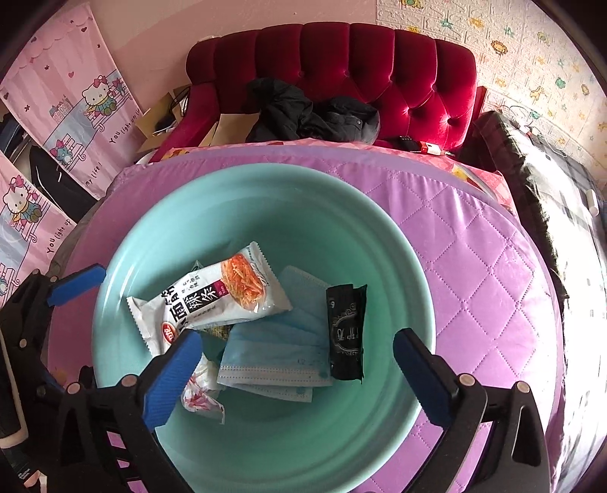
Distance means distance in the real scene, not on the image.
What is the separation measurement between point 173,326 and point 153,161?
32.49 inches

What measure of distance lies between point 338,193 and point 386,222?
0.043 meters

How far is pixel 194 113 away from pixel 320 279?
3.312ft

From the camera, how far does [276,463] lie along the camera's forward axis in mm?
125

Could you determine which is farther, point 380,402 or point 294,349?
point 294,349

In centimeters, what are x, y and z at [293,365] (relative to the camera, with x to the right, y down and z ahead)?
(-0.5, 8.5, 18.2)

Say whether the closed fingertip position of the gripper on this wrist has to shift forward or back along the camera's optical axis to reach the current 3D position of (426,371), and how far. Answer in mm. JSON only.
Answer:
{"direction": "back", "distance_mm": 56}

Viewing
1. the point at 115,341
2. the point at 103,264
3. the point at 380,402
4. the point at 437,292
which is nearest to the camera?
the point at 380,402

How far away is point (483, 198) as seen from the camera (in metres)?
0.245

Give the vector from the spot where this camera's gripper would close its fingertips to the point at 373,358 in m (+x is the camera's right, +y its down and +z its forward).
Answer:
(0.053, 0.034, 0.027)

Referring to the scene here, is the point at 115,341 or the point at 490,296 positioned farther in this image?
the point at 490,296

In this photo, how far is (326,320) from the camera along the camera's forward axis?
200 millimetres

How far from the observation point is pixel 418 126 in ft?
2.445

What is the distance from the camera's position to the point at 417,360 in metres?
0.081

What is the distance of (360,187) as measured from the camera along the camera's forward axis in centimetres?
27.8

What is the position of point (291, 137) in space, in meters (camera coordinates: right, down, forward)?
(-0.027, -0.416, 0.691)

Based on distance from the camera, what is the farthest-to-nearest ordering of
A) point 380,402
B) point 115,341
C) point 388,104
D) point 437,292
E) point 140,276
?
point 388,104
point 437,292
point 140,276
point 115,341
point 380,402

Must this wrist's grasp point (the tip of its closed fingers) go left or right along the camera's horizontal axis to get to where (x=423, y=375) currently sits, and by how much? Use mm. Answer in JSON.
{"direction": "right", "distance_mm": 48}

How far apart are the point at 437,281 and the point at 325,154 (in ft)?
0.744

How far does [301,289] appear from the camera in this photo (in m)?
0.214

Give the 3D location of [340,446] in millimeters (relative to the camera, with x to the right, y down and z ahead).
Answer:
(26, 119, 115)

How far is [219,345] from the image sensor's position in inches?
7.86

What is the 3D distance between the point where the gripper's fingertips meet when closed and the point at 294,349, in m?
0.071

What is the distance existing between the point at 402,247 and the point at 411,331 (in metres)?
0.062

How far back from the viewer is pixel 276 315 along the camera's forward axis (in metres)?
0.202

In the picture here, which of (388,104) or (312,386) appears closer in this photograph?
(312,386)

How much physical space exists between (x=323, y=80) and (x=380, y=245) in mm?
872
